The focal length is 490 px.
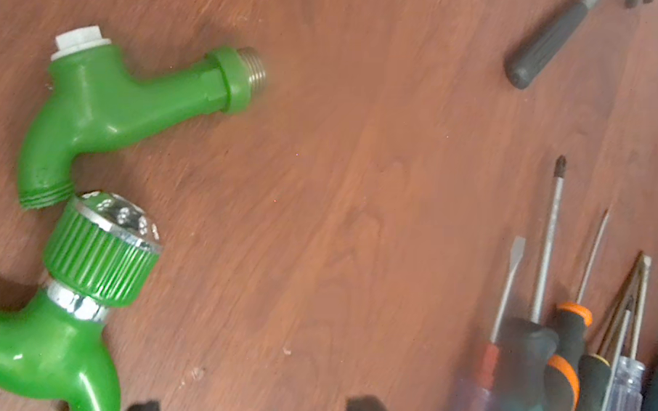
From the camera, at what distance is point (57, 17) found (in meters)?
0.176

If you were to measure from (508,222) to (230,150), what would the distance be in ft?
0.631

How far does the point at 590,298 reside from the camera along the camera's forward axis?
1.242 feet

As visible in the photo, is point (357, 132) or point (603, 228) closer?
point (357, 132)

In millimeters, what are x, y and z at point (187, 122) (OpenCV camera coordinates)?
(-64, -35, 209)

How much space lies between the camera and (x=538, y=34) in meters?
0.340

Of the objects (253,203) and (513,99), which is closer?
(253,203)

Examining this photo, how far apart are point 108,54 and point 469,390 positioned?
10.52 inches

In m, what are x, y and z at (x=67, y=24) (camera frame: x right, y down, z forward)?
(-0.107, -0.069, 0.179)

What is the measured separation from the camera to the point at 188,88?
0.618 feet

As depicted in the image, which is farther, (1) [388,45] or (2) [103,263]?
(1) [388,45]

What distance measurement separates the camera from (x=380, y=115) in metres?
0.270

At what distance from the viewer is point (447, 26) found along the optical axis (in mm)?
294

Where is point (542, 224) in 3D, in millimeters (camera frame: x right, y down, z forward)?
(136, 8, 349)

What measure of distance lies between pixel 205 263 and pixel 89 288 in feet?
0.207

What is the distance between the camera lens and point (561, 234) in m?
0.359

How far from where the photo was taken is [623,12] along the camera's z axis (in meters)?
0.398

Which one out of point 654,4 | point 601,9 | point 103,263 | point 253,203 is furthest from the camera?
point 654,4

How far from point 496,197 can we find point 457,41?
93mm

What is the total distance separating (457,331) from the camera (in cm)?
31.1

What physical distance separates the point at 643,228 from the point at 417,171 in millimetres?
227

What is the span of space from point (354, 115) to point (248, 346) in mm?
120

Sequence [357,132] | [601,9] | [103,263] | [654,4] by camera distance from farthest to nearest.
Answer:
1. [654,4]
2. [601,9]
3. [357,132]
4. [103,263]
